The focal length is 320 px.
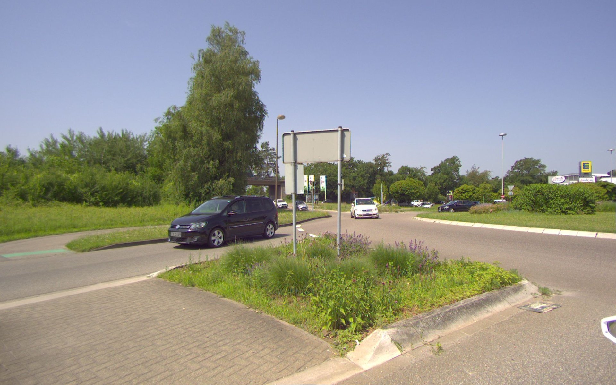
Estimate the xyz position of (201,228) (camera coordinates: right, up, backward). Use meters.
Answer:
(-3.56, -1.06, -10.31)

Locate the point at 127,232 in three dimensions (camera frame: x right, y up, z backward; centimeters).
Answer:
(-768, -151, -1329)

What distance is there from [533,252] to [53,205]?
2578 centimetres

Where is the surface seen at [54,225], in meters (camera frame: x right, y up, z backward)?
(-12.95, -1.46, -15.96)

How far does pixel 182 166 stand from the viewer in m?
30.1

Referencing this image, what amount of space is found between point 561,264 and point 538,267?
618mm

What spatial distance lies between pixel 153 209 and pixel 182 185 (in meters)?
6.25

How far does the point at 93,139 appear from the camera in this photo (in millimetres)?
64914

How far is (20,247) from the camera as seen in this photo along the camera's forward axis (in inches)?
418

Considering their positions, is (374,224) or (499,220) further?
(374,224)

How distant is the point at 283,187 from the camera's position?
26.4ft

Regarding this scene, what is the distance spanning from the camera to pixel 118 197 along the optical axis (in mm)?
26054

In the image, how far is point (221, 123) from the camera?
100 feet

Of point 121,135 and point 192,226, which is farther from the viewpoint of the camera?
point 121,135

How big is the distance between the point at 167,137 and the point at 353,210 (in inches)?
762

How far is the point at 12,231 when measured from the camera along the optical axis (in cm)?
1379

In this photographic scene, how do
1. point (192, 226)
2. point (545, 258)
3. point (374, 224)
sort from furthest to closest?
point (374, 224)
point (192, 226)
point (545, 258)

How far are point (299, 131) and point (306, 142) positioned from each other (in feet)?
1.13

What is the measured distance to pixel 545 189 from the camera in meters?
18.1

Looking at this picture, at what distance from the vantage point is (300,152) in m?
7.91

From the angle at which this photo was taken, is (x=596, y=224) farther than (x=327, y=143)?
Yes

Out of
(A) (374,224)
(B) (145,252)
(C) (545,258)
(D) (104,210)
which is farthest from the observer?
(D) (104,210)

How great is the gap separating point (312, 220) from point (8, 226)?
1493 cm
